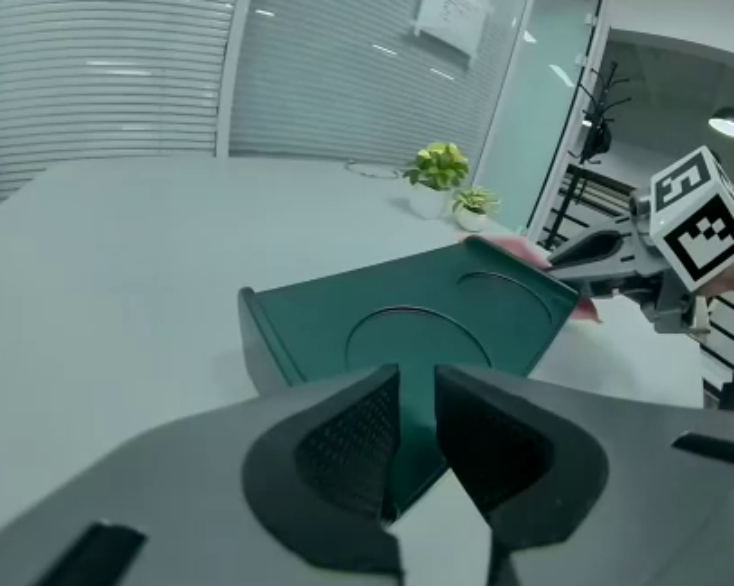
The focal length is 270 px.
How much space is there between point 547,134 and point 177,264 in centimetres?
204.8

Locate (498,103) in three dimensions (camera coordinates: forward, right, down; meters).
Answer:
(0.923, 0.571, -0.830)

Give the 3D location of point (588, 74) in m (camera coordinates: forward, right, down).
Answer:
(1.054, 1.447, -1.397)

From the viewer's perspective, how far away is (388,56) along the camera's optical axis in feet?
2.114

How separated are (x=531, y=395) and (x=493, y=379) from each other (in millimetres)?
18

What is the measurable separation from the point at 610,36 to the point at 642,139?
2.119m

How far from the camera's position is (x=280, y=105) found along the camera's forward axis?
24.80 inches

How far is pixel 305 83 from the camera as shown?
0.617 meters

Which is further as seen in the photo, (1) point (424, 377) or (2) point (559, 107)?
(2) point (559, 107)

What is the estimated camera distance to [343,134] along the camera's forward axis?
30.01 inches

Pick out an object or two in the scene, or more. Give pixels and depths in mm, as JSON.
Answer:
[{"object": "box", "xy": [412, 325], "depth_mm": 167}]

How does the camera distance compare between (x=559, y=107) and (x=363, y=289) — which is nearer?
(x=363, y=289)

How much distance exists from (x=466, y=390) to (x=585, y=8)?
2.369 m

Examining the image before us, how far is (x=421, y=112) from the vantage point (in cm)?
82.0

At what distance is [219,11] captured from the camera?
40.7 centimetres

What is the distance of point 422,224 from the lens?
49.5 centimetres

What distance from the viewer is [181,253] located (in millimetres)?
293

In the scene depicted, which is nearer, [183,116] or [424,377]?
[424,377]
